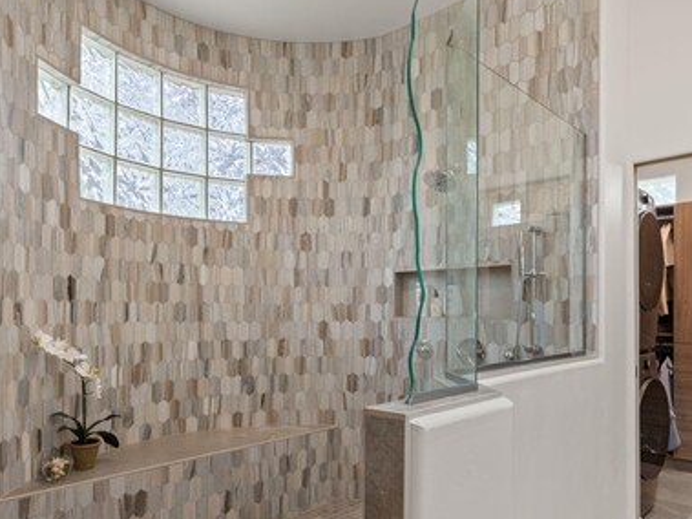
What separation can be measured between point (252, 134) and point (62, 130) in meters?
1.32

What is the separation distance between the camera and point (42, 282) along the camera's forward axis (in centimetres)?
229

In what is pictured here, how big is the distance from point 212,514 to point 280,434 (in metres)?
0.73

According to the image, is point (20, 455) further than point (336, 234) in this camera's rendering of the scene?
No

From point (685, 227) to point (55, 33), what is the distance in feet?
15.2

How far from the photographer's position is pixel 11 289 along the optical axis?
2.06 m

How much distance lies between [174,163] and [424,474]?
267cm

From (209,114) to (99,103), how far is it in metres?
0.77

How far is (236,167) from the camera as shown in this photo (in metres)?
3.46

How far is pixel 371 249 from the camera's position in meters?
3.66

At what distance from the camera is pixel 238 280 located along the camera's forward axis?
3356 mm

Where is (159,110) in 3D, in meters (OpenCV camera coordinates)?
(-1.20, -0.93, 3.12)

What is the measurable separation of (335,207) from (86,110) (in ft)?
5.75

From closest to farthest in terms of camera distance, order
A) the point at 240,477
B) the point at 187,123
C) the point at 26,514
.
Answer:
the point at 26,514 < the point at 240,477 < the point at 187,123

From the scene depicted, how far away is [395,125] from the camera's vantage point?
369cm

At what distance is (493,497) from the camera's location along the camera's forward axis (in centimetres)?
134

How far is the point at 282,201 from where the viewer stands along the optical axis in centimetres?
360

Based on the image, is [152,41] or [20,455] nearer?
[20,455]

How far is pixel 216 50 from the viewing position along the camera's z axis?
11.2 ft

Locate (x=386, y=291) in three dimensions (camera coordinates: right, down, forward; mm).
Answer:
(256, 241, 3560)

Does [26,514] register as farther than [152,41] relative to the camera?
No

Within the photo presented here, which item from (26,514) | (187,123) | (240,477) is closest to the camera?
(26,514)

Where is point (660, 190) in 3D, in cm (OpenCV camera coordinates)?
(276, -57, 492)
